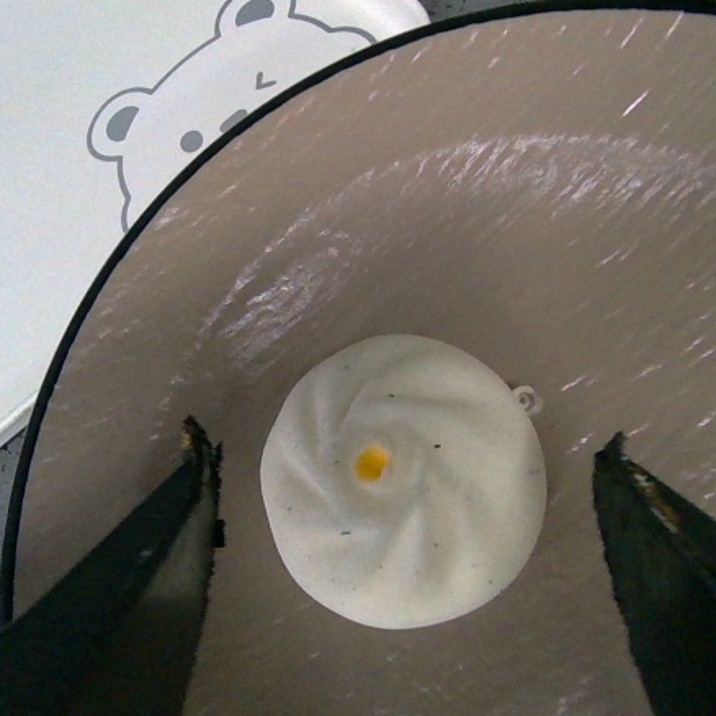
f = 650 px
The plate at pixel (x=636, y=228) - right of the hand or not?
Yes.

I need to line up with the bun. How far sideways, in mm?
3mm right.

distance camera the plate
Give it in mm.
About 146mm.

